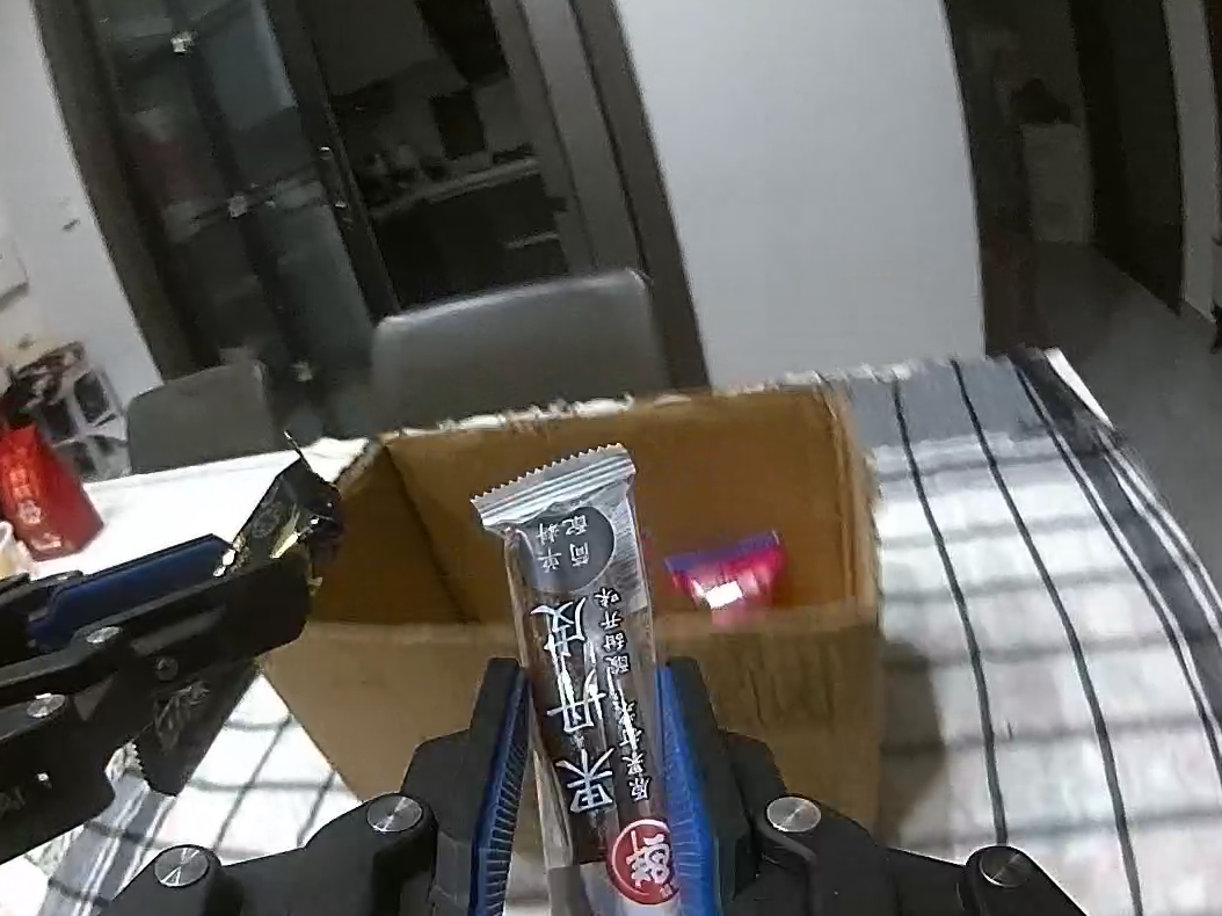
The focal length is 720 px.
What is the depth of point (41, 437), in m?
0.751
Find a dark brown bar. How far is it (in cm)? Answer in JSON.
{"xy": [597, 674], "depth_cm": 11.3}
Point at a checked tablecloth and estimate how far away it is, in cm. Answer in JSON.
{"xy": [1044, 616], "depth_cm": 32.6}
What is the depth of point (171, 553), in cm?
15.9
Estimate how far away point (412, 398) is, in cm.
81.0
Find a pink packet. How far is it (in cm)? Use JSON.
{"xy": [725, 575], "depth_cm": 33.8}
